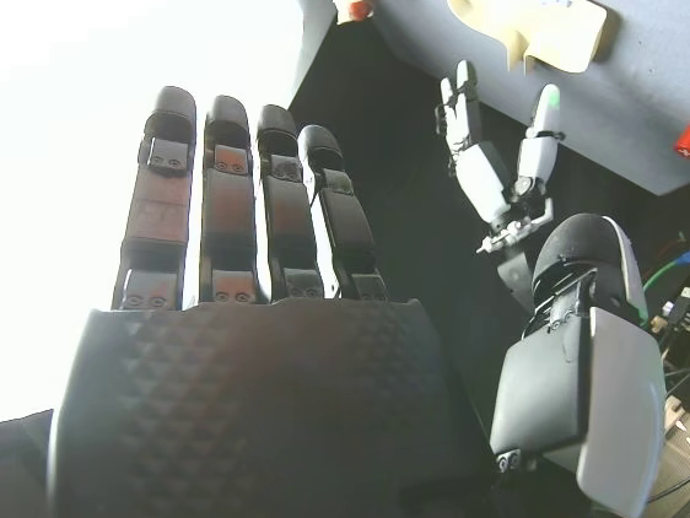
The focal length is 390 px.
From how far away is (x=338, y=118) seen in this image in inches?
34.37

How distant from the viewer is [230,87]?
0.63m

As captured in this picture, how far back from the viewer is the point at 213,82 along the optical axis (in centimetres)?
60.4

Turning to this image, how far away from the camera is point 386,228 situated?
33.36 inches
